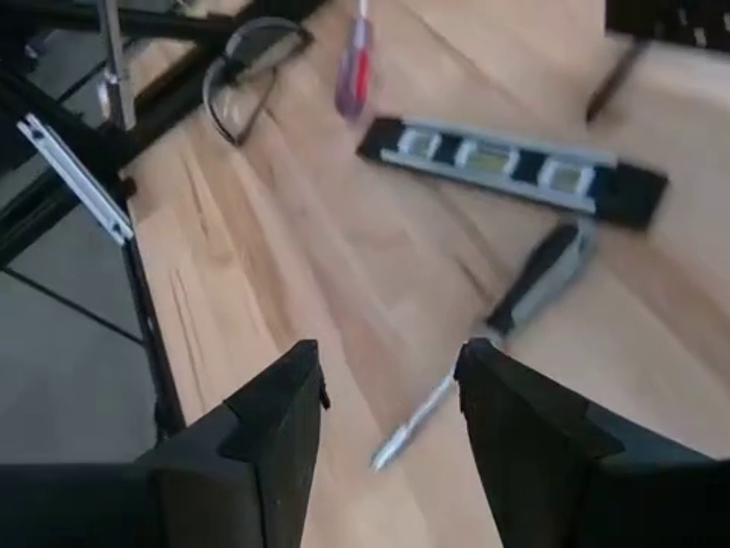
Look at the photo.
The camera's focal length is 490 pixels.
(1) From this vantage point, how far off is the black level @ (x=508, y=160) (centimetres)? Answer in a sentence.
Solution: The camera is separated from the black level @ (x=508, y=160) by 35.7 centimetres.
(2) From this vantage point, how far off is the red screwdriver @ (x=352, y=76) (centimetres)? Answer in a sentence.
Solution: The camera is separated from the red screwdriver @ (x=352, y=76) by 43.5 centimetres.
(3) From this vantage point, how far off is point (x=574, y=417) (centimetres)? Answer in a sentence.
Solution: The camera is separated from point (x=574, y=417) by 7.0 centimetres.
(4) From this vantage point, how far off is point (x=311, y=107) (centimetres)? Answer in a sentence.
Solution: The camera is separated from point (x=311, y=107) by 47.7 centimetres.
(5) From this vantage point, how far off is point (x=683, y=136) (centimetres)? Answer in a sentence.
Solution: The camera is separated from point (x=683, y=136) by 32.5 centimetres.
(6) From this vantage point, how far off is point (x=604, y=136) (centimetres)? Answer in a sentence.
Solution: The camera is separated from point (x=604, y=136) by 34.6 centimetres.
